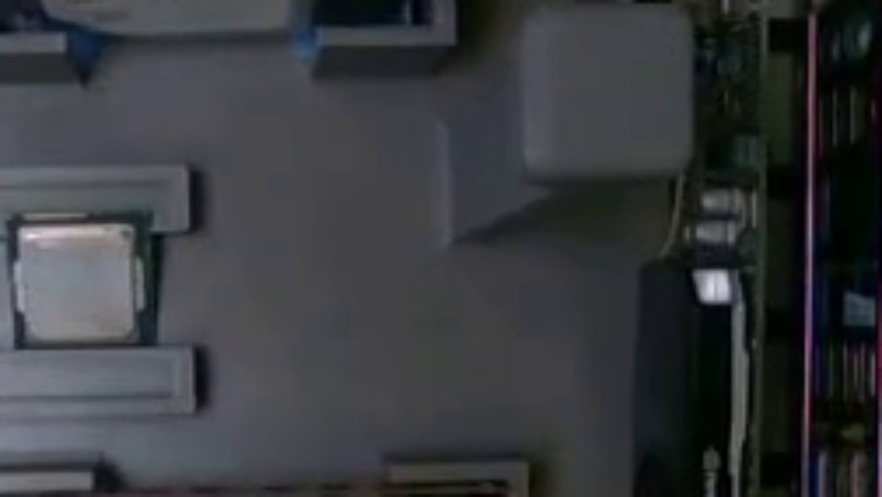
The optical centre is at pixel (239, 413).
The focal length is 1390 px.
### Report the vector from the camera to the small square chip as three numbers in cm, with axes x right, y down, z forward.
(-4.4, -3.2, 35.8)

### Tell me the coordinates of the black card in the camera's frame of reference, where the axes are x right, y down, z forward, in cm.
(9.9, 1.5, 30.1)

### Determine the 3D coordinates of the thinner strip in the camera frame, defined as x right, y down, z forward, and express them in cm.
(0.1, 2.0, 36.6)

